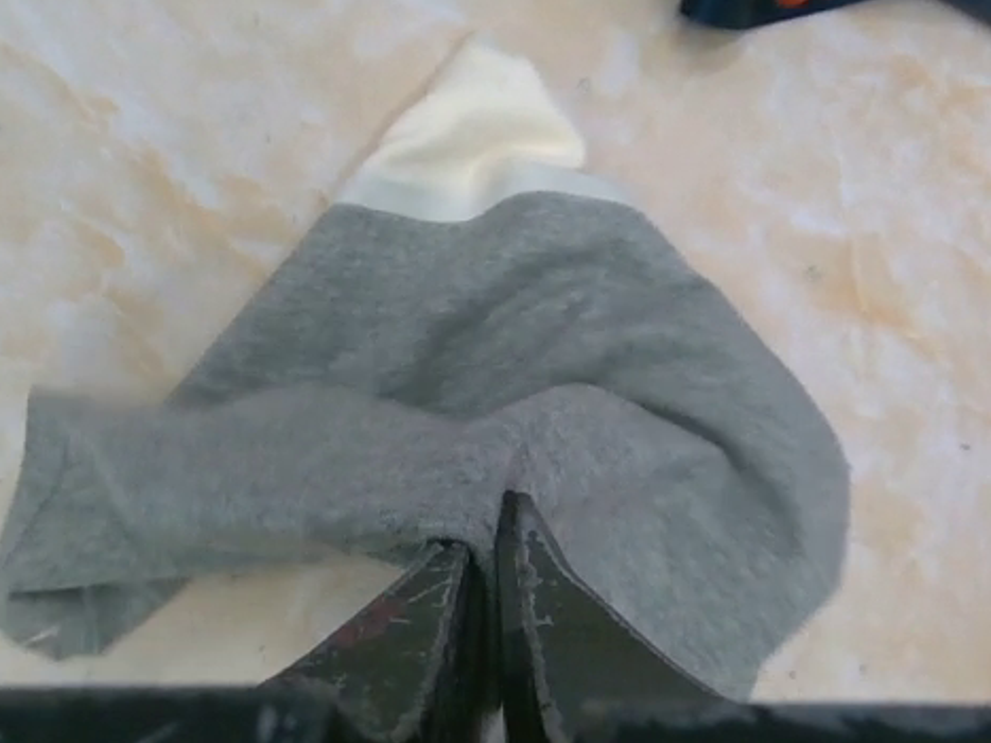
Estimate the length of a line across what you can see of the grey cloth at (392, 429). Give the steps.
Real span ~ 20.5 cm
Endpoints: (27, 408), (841, 456)
Span in the image = sqrt((841 - 27)**2 + (456 - 408)**2) = 815 px
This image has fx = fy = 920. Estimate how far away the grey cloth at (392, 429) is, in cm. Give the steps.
Depth = focal length * real span / span in the image = 920 * 20.5 / 815 = 23.1 cm
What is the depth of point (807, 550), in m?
0.236
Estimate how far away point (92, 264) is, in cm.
22.4
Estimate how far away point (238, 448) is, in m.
0.204
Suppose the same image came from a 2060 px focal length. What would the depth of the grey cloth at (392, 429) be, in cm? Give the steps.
Depth = focal length * real span / span in the image = 2060 * 20.5 / 815 = 51.8 cm
